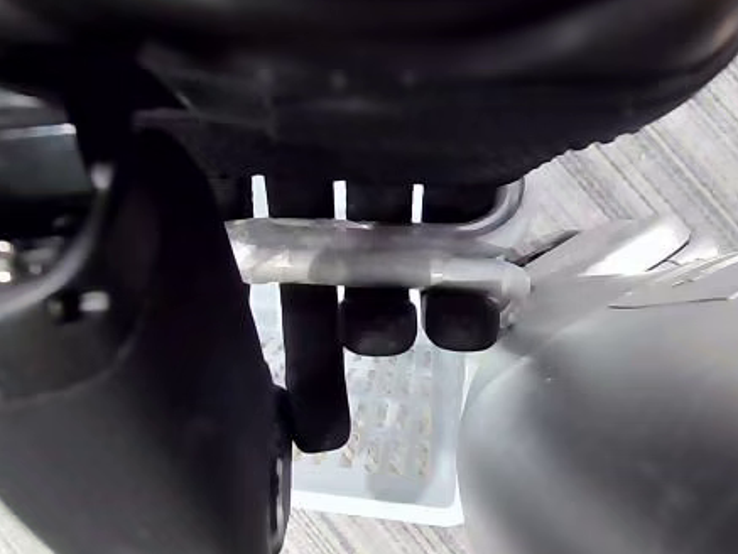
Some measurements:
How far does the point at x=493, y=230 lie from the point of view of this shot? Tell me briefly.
I'd estimate 9.7 cm.
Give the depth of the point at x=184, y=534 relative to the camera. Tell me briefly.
About 7.1 cm.
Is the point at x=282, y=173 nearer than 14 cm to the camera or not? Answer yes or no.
Yes.
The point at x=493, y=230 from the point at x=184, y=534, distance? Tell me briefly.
That's roughly 7.0 cm.
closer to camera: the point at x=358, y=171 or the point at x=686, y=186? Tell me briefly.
The point at x=358, y=171 is the nearer one.
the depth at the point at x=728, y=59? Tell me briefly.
About 6.1 cm.
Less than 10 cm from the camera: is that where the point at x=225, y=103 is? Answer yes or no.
Yes.
